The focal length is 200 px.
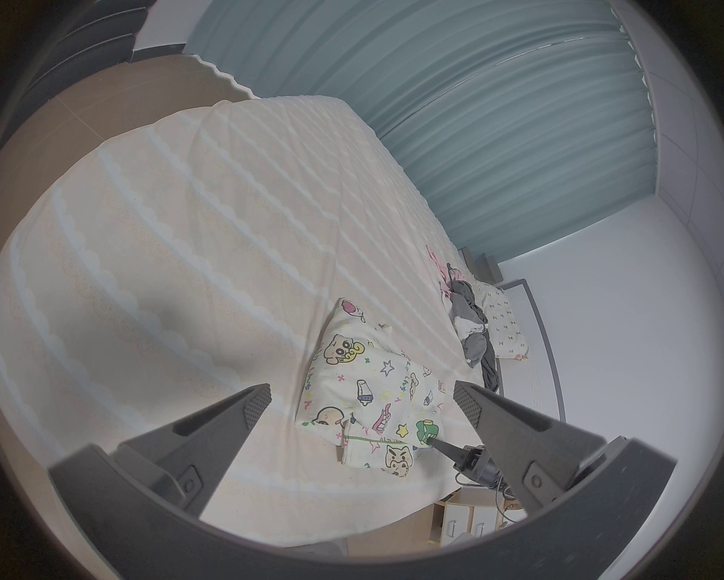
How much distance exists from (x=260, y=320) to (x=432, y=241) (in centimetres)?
86.6

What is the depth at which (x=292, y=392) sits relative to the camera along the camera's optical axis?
0.198 m

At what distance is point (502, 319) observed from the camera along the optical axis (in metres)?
1.324

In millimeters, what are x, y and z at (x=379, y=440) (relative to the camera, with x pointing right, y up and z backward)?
(27, -215, -237)

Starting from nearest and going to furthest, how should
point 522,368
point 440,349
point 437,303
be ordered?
point 440,349 → point 437,303 → point 522,368

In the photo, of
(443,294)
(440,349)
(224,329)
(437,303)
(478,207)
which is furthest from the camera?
(478,207)

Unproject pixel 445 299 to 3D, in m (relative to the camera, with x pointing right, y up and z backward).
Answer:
(0.325, -0.036, -0.718)

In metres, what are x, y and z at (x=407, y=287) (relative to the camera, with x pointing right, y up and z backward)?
(0.121, 0.007, -0.505)

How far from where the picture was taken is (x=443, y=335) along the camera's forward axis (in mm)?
598

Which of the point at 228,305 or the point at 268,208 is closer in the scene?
the point at 228,305

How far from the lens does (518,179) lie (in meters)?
1.126

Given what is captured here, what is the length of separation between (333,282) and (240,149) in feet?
0.903

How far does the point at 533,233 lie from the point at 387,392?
2153 millimetres

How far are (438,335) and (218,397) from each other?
0.566m

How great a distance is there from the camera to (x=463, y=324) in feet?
2.232

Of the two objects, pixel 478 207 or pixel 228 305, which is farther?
pixel 478 207

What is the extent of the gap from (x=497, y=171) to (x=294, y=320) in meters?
1.690

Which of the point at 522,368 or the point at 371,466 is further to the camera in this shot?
the point at 522,368

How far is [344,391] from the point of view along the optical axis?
8.08 inches

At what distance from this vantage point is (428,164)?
1.204 metres

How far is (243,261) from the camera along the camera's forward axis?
208 mm

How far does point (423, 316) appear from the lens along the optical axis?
0.524 m

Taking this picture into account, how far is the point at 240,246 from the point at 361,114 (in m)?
1.321
